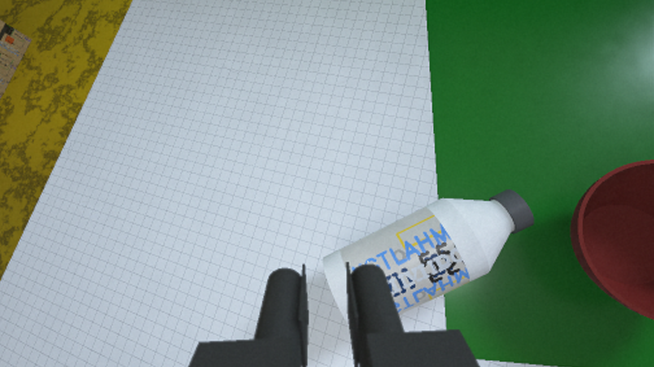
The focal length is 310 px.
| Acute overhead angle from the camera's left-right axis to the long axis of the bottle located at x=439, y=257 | 25° |
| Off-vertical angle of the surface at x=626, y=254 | 90° |
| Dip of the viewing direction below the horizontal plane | 72° |
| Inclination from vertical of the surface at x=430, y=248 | 87° |
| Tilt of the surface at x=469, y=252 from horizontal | 22° |
